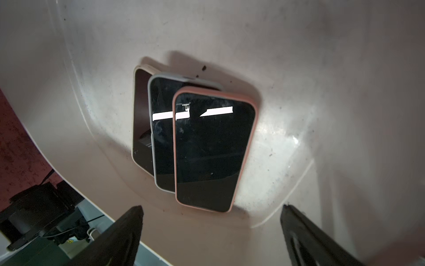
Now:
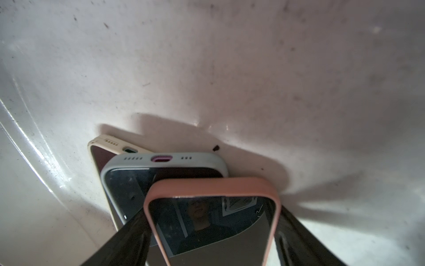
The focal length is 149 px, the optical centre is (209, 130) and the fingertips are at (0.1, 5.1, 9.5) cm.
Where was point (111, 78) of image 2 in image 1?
[144, 20]
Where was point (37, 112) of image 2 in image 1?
[89, 52]
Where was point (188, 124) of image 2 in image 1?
[188, 51]
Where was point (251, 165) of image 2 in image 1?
[224, 80]
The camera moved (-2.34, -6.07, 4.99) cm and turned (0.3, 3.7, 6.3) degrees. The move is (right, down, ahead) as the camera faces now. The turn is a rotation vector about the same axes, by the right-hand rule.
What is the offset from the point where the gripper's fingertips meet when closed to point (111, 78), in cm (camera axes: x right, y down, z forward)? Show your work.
Same point in image 1: (144, 20)
Lens distortion: small, but non-square pixels can throw off triangulation
Estimated depth: about 8.7 cm
Right of the camera: about -5.8 cm
Down from the camera: about -2.8 cm
Offset = (right, down, depth) - fingertips = (-5.8, -2.8, 8.7) - (0.1, 5.1, 9.5) = (-5.9, -7.9, -0.8) cm
If I closed now, would that point be between the fingertips? no
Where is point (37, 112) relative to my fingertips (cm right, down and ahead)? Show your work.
Same point in image 1: (89, 52)
Lens distortion: small, but non-square pixels can throw off triangulation
Estimated depth: about 13.6 cm
Right of the camera: about -15.8 cm
Down from the camera: about -1.5 cm
Offset = (right, down, depth) - fingertips = (-15.8, -1.5, 13.6) - (0.1, 5.1, 9.5) = (-15.9, -6.6, 4.1) cm
If I closed now, would that point be between the fingertips? no
